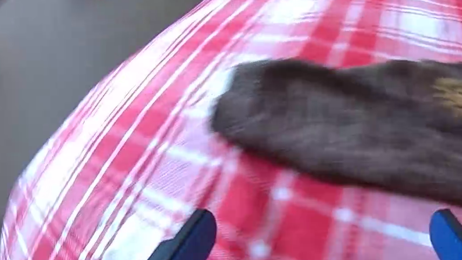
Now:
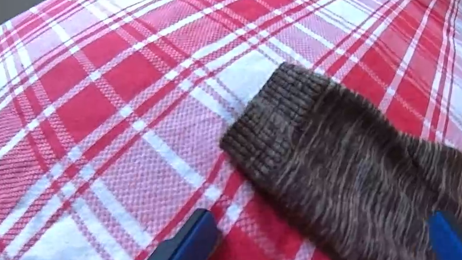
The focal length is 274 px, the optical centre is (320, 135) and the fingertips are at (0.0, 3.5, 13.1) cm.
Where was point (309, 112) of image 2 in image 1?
[261, 85]
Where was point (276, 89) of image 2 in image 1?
[236, 81]
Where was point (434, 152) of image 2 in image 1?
[382, 71]
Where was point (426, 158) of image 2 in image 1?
[375, 78]
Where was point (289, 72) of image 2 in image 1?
[244, 67]
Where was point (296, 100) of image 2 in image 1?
[252, 81]
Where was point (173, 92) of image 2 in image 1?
[180, 119]
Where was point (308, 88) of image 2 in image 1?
[259, 70]
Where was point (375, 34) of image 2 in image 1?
[323, 11]
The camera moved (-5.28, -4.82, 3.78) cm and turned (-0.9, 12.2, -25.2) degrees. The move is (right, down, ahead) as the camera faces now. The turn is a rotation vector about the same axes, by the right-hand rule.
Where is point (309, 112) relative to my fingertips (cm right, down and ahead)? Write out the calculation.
Same point in image 1: (261, 85)
Lens distortion: small
With the camera's turn undone = (261, 85) rotated by (0.9, -12.2, 25.2) degrees = (228, 43)
Disparity in x = 228 - 309 = -81 px
Pixels from centre = 228 - 320 = -92 px
Depth = (focal length * move right - pixels from centre * move ahead) / disparity = (274 * (-5.28) - (-92) * 3.78) / (-81) = (-1446.72 - (-347.76)) / (-81) = -1098.96 / (-81) = 13.6 cm
Right of the camera = (x - centre x) * depth / focal length = (309 - 320) * 13.6 / 274 = -0.5 cm
Down from the camera = (y - centre y) * depth / focal length = (112 - 135) * 13.6 / 274 = -1.1 cm
Offset = (right, down, depth) - fingertips = (-0.5, -1.1, 13.6) - (0.0, 3.5, 13.1) = (-0.5, -4.6, 0.5) cm
If I closed now, would that point be between the fingertips? no
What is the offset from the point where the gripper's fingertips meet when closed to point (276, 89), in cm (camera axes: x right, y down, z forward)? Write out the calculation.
Same point in image 1: (236, 81)
Lens distortion: small
With the camera's turn undone = (236, 81) rotated by (0.9, -12.2, 25.2) degrees = (204, 25)
Disparity in x = 204 - 276 = -72 px
Pixels from centre = 204 - 320 = -116 px
Depth = (focal length * move right - pixels from centre * move ahead) / disparity = (274 * (-5.28) - (-116) * 3.78) / (-72) = (-1446.72 - (-438.48)) / (-72) = -1008.24 / (-72) = 14.0 cm
Right of the camera = (x - centre x) * depth / focal length = (276 - 320) * 14.0 / 274 = -2.2 cm
Down from the camera = (y - centre y) * depth / focal length = (89 - 135) * 14.0 / 274 = -2.4 cm
Offset = (right, down, depth) - fingertips = (-2.2, -2.4, 14.0) - (0.0, 3.5, 13.1) = (-2.2, -5.9, 0.9) cm
If I closed now, would that point be between the fingertips? no
